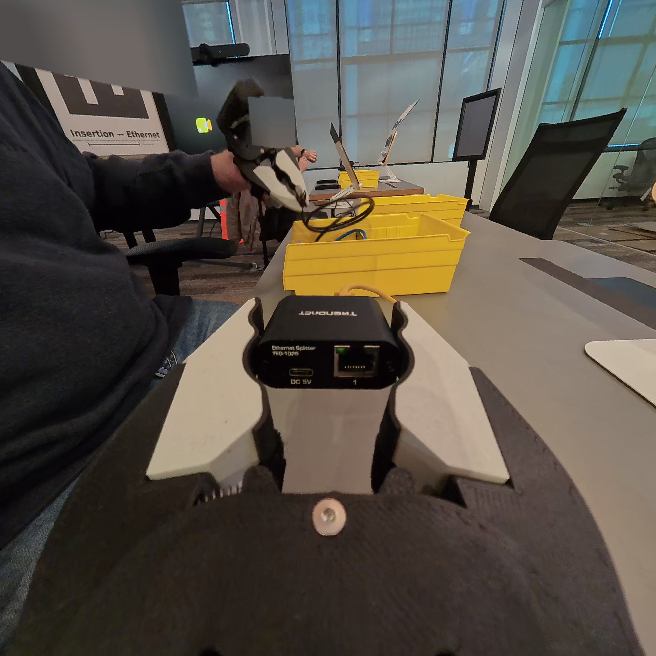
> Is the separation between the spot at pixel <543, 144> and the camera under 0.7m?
No
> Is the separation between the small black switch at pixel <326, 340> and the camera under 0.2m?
Yes
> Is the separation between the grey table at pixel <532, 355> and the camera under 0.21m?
No
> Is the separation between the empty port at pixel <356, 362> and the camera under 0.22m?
Yes
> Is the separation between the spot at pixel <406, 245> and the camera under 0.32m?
No
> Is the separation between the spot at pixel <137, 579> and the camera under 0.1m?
Yes
